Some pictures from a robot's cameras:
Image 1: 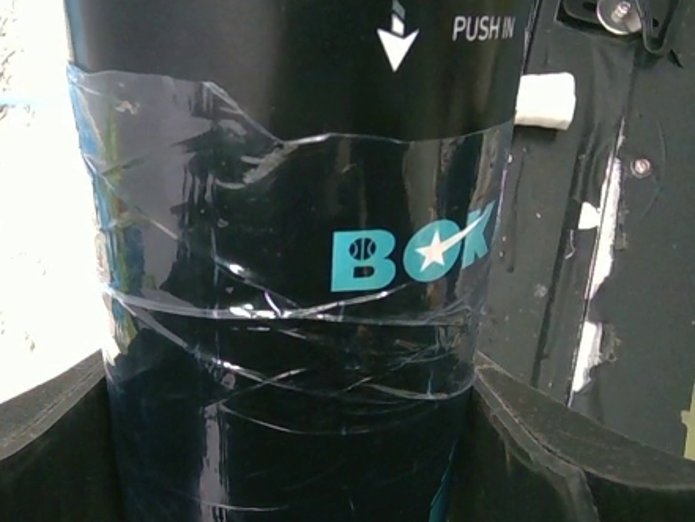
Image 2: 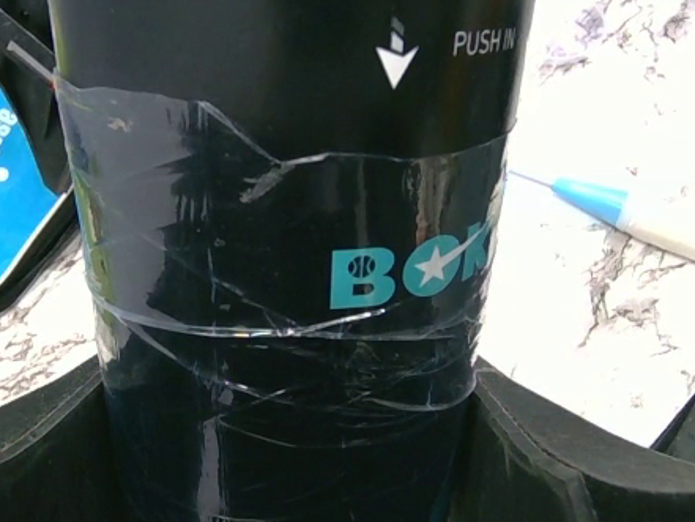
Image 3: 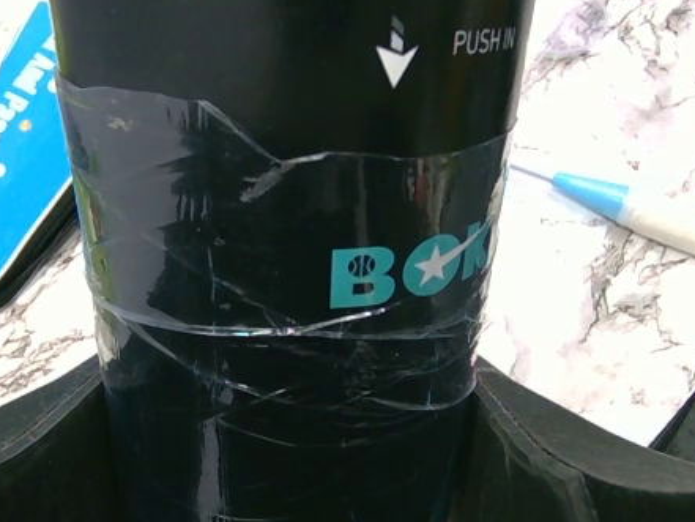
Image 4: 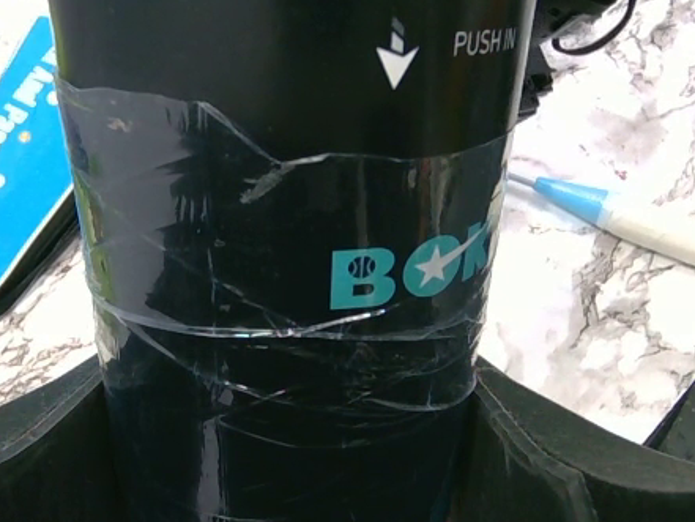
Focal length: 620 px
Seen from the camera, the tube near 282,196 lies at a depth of 6.7cm.
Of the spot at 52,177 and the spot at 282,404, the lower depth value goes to the spot at 282,404.
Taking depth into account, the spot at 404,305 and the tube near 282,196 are 2.2cm apart.
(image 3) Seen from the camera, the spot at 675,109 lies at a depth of 42.1cm.
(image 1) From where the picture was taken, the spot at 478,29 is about 6.8cm away.
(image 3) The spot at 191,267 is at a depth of 7.3cm.
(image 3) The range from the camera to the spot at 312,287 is 7.3cm.
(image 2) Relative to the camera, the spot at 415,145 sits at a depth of 7.0cm.
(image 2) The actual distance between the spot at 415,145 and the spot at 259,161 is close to 1.8cm.
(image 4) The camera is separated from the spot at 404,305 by 7.8cm.
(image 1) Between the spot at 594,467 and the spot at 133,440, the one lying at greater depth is the spot at 133,440.
